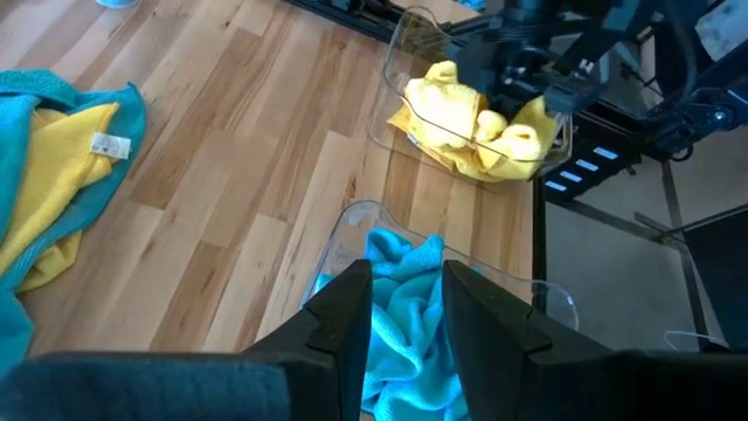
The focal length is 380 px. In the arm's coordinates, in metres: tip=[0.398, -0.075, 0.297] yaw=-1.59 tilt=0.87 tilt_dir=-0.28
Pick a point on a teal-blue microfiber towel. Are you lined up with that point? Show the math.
Teal-blue microfiber towel: at (411, 380)
Spot straight below the gripper: (297, 373)
Error right in the image: about 0.080 m
Error up in the image: about -0.011 m
Image right, in the arm's axes = (cos(yaw), sin(yaw)) = (cos(-1.59), sin(-1.59)) = (-0.019, -1.000)
Image up, in the arm's axes = (-sin(yaw), cos(yaw)) = (1.000, -0.019)
Move = error right * image right + error up * image up = 0.080 * (-0.019, -1.000) + (-0.011) * (1.000, -0.019) = (-0.013, -0.080) m
New position = tip + move = (0.398, -0.075) + (-0.013, -0.080) = (0.385, -0.155) m
Distance to move = sqrt((-0.013)^2 + (-0.080)^2) = 0.081 m
Lined up (within 0.02 m)? 0.081 >= 0.02, so no
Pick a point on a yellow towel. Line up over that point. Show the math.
Yellow towel: at (63, 167)
Spot straight below the gripper: (297, 373)
Error right in the image: about -0.235 m
Error up in the image: about 0.167 m
Image right, in the arm's axes = (cos(yaw), sin(yaw)) = (cos(-1.59), sin(-1.59)) = (-0.019, -1.000)
Image up, in the arm's axes = (-sin(yaw), cos(yaw)) = (1.000, -0.019)
Move = error right * image right + error up * image up = -0.235 * (-0.019, -1.000) + 0.167 * (1.000, -0.019) = (0.171, 0.232) m
New position = tip + move = (0.398, -0.075) + (0.171, 0.232) = (0.569, 0.157) m
Distance to move = sqrt(0.171^2 + 0.232^2) = 0.288 m
Lined up to begin with (within 0.02 m)? 0.288 >= 0.02, so no
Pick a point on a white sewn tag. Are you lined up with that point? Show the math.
White sewn tag: at (110, 145)
Spot straight below the gripper: (297, 373)
Error right in the image: about -0.206 m
Error up in the image: about 0.198 m
Image right, in the arm's axes = (cos(yaw), sin(yaw)) = (cos(-1.59), sin(-1.59)) = (-0.019, -1.000)
Image up, in the arm's axes = (-sin(yaw), cos(yaw)) = (1.000, -0.019)
Move = error right * image right + error up * image up = -0.206 * (-0.019, -1.000) + 0.198 * (1.000, -0.019) = (0.202, 0.202) m
New position = tip + move = (0.398, -0.075) + (0.202, 0.202) = (0.600, 0.127) m
Distance to move = sqrt(0.202^2 + 0.202^2) = 0.286 m
Lined up (within 0.02 m)? 0.286 >= 0.02, so no
